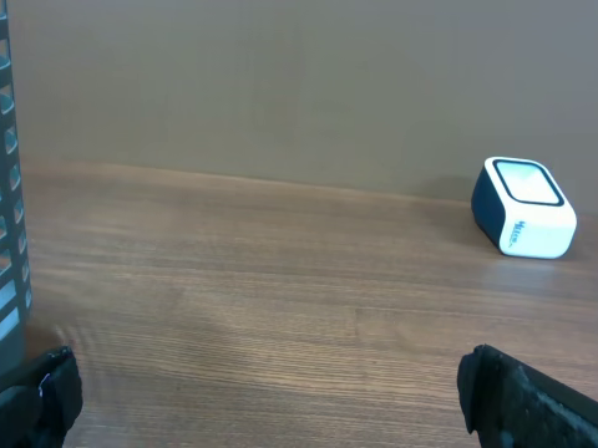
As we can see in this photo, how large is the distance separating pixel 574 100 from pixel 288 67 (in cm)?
39.8

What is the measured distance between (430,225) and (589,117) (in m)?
0.278

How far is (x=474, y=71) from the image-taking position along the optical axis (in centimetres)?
55.4

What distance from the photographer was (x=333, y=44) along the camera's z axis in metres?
0.534

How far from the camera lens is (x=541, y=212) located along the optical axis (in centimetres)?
49.3

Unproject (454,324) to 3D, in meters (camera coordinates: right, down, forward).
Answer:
(0.146, 0.095, 0.388)

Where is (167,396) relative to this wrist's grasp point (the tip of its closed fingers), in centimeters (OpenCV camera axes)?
(-8.7, 8.8, 18.5)

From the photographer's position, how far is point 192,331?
1.105 feet

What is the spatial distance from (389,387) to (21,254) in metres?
0.279

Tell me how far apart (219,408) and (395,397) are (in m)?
0.130

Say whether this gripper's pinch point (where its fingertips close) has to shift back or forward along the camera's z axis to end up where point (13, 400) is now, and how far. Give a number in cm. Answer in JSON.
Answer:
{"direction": "back", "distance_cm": 2.6}

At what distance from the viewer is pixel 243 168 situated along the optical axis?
2.032 ft

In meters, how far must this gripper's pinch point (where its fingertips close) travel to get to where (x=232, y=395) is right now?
0.216

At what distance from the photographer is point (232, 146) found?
60.2 centimetres

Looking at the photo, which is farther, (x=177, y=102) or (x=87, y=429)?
(x=177, y=102)

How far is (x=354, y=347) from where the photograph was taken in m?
0.344

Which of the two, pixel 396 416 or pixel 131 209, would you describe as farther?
pixel 131 209

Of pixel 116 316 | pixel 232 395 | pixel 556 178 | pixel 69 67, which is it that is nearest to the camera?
pixel 232 395

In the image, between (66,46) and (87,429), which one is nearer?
(87,429)

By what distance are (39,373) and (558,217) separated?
0.551m

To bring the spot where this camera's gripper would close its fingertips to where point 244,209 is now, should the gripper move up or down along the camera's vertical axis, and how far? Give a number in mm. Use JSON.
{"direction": "up", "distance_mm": 53}

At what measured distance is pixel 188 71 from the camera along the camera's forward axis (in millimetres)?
549

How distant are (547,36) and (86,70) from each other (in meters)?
0.615

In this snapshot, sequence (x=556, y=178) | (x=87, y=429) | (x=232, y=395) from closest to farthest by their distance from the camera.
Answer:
(x=87, y=429)
(x=232, y=395)
(x=556, y=178)

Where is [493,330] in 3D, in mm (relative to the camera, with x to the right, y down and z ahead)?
(182, 100, 387)

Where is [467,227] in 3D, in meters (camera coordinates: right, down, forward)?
(0.231, 0.004, 0.568)

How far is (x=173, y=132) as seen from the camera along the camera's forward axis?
590mm
